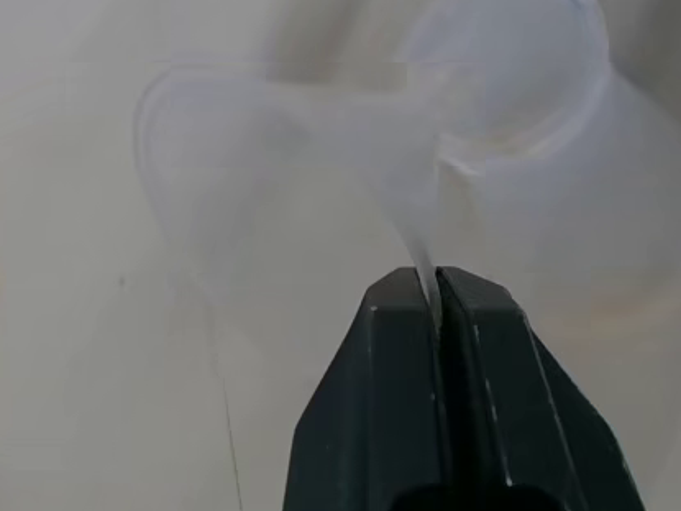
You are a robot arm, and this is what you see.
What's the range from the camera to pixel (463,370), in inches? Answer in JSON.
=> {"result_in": 2.7}
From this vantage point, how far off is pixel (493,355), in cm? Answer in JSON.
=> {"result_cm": 6.7}
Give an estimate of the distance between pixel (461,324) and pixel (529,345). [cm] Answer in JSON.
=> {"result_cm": 0.8}
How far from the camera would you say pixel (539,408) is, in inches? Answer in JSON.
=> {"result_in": 2.5}
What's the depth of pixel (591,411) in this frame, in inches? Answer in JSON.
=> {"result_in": 2.5}
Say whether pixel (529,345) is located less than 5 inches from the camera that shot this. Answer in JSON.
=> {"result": true}
